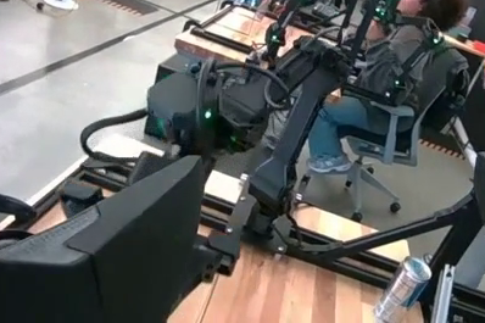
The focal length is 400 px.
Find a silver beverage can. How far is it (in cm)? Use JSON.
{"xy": [413, 274], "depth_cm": 68.7}
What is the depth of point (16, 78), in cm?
255.1
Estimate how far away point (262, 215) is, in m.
0.798
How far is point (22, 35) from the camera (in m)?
3.074
